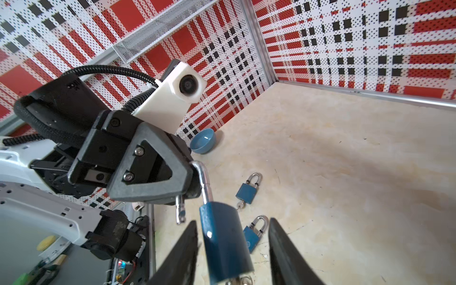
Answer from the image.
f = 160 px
**What depth would a depth sensor at the camera report for the blue padlock at pixel column 225, row 240?**
About 8.0 cm from the camera.

